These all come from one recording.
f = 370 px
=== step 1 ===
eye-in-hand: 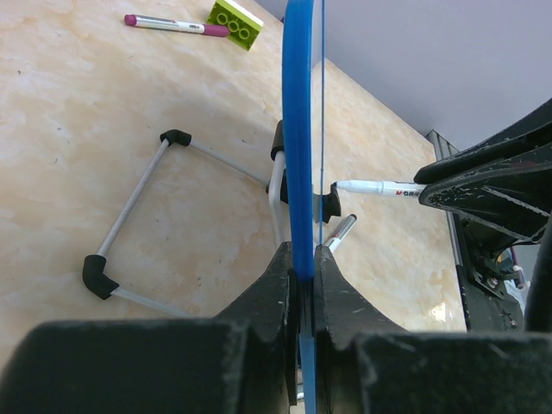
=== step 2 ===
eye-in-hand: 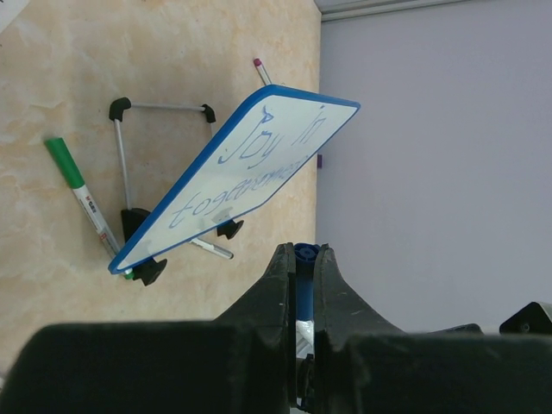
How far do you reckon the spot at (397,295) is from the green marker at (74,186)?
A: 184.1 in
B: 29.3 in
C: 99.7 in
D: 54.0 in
B
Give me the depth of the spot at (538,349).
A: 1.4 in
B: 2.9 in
A
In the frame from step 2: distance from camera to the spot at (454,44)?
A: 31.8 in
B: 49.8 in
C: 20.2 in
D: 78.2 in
A
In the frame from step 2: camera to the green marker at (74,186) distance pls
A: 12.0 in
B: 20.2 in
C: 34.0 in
A
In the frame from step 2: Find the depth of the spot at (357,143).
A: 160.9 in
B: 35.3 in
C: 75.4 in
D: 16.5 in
B
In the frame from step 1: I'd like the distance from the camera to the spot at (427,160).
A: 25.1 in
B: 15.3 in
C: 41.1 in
A
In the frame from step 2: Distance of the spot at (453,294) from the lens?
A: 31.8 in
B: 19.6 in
A
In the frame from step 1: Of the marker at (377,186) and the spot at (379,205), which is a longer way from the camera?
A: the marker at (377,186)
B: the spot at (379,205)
B
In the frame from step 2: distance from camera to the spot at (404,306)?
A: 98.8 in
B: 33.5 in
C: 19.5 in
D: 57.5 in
B
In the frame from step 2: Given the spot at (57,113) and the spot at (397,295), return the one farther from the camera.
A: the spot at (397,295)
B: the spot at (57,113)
A
